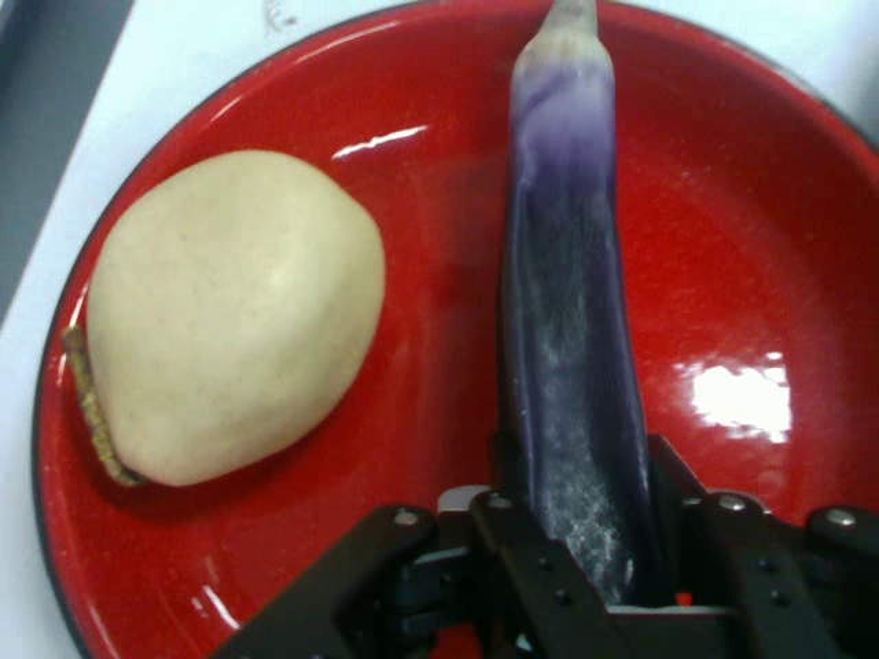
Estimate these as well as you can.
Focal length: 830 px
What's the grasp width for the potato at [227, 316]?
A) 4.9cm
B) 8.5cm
B
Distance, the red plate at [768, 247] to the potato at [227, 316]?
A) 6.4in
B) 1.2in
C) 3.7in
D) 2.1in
A
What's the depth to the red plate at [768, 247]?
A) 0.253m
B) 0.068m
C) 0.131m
A
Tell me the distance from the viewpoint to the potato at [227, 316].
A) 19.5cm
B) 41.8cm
A
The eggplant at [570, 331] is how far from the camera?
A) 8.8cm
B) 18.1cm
B
